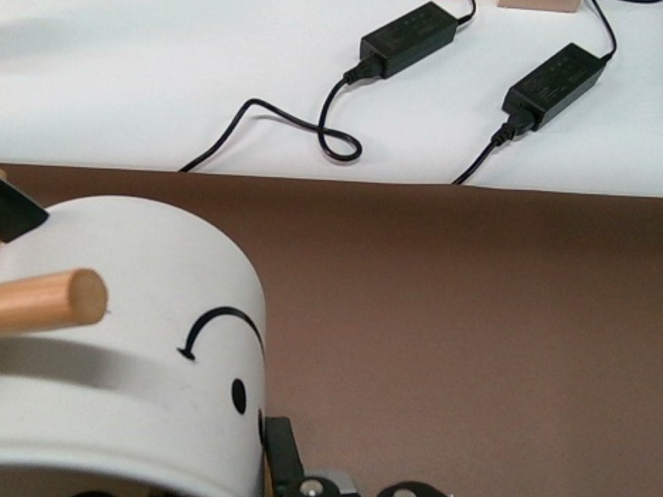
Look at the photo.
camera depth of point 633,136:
57.0cm.
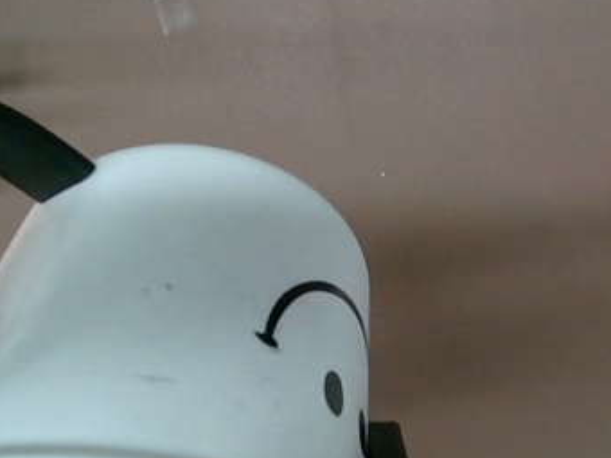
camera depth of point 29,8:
44.5cm.
